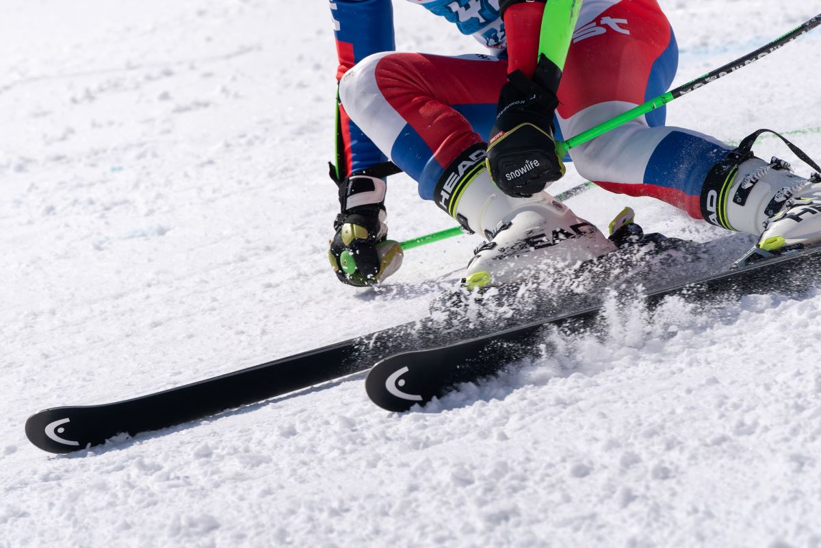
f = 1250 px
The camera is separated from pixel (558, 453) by 1942mm.
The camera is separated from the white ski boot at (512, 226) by 2518mm.
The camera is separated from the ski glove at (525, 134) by 2366mm.
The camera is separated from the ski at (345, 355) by 2351mm.
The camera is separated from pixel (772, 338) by 2103mm.
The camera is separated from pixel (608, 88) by 2617mm.
